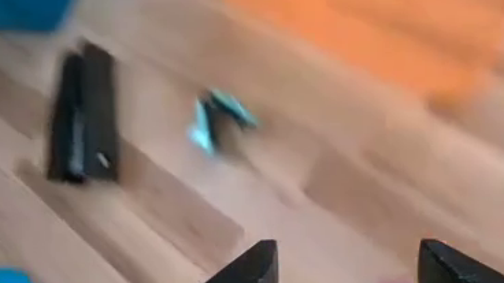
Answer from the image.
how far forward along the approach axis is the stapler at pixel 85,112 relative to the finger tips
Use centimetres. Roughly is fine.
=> 25
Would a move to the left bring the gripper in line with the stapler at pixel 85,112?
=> yep
